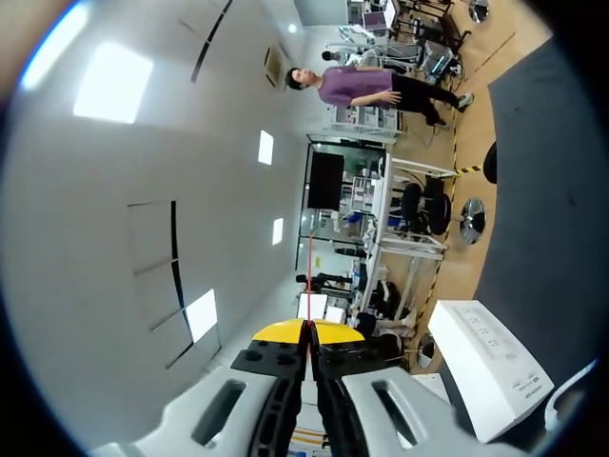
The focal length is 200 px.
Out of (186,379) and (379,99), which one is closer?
(379,99)

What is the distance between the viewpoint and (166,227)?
1.560 metres

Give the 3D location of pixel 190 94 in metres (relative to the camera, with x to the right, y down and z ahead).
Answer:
(-1.186, -1.380, 1.381)

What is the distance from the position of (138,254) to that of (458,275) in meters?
2.721

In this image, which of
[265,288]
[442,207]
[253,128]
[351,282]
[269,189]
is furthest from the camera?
[265,288]

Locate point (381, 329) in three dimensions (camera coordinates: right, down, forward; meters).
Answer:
(0.711, 0.963, 1.741)

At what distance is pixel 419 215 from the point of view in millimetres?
2361

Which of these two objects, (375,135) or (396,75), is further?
(375,135)

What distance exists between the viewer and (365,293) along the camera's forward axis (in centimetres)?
184.6

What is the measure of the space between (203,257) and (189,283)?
375 mm

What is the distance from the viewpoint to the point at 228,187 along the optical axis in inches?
99.95

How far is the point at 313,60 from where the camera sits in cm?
358.4

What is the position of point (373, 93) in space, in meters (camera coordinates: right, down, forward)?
(0.519, -1.131, 1.284)

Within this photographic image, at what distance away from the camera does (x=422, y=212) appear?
231.3 centimetres

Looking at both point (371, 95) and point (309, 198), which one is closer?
point (371, 95)

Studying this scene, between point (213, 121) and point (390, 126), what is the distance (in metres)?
3.457

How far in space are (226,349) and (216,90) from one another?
12.247ft

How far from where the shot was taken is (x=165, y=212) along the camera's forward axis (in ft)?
4.949

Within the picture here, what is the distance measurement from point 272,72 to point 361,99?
2634 mm

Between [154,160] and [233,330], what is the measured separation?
3.093 metres

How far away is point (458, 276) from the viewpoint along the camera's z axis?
1337 mm

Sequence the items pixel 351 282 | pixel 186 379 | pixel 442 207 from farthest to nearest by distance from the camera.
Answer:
pixel 351 282 > pixel 186 379 > pixel 442 207

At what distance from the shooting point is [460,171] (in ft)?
4.648
